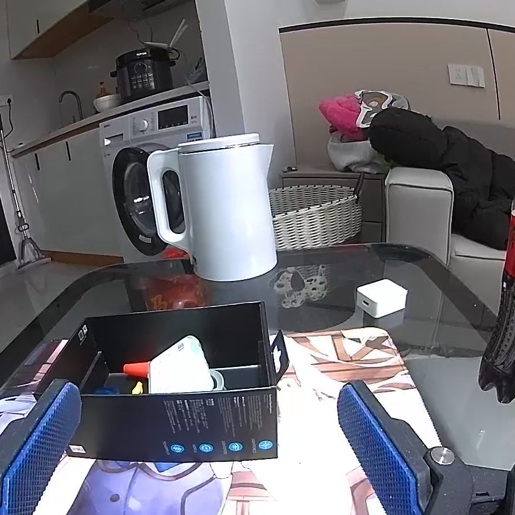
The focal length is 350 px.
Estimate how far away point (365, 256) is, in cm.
57.5
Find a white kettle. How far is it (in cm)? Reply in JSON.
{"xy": [229, 234], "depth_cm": 53.2}
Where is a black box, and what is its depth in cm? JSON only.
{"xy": [232, 423], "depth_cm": 22.2}
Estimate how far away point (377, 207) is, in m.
1.175
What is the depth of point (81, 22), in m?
1.719
